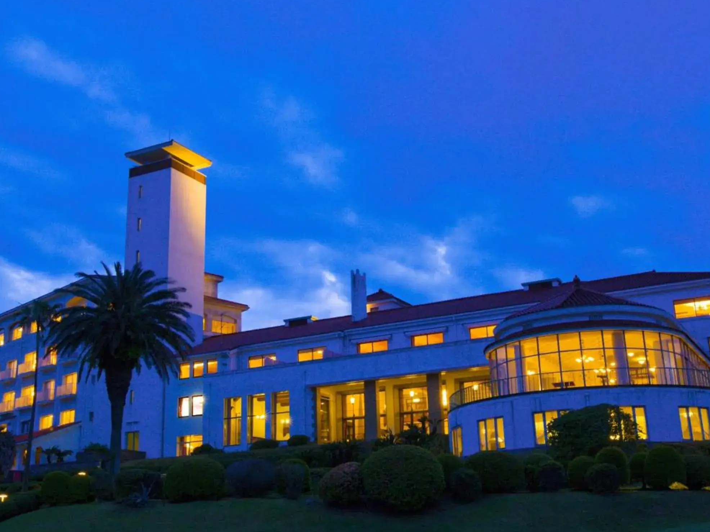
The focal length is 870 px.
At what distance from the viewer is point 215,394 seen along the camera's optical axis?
68808 millimetres

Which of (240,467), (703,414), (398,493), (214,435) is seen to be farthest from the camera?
(214,435)

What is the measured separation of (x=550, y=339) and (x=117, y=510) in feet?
74.3

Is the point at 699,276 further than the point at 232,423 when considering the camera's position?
No

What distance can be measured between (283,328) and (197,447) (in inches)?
510

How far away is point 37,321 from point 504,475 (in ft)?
131

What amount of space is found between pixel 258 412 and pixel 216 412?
3.60 meters

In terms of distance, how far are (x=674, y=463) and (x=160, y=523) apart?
18.6 metres

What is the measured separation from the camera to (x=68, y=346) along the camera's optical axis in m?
45.3

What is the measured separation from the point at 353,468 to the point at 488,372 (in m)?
31.3

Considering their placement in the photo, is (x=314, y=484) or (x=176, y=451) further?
(x=176, y=451)

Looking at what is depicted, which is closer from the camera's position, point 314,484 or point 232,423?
point 314,484

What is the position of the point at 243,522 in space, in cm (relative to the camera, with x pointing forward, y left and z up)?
(3118, 398, -915)

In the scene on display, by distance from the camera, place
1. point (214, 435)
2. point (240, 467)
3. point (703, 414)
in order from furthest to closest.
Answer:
point (214, 435) > point (703, 414) > point (240, 467)

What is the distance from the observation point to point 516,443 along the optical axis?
43522 millimetres

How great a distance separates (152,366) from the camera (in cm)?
5458

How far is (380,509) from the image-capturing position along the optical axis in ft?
102

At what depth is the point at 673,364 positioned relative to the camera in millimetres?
44275

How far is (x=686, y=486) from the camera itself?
3182 cm

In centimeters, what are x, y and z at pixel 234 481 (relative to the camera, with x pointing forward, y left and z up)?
(3521, 488, -870)

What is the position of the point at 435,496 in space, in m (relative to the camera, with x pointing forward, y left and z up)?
(30.26, -2.76, -7.92)

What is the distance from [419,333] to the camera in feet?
214

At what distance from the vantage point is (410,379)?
64205 millimetres
